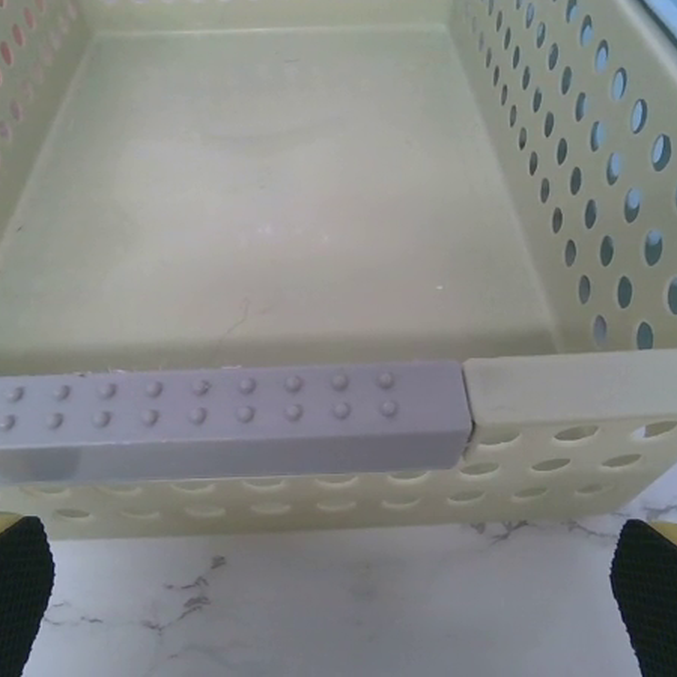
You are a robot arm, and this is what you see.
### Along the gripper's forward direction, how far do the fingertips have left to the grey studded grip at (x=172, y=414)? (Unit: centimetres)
0.7

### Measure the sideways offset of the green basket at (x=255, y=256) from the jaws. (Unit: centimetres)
2.8 to the left

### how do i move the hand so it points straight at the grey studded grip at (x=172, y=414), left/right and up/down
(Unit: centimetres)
2.5 to the left, 2.0 up

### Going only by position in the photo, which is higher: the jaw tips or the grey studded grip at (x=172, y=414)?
the grey studded grip at (x=172, y=414)

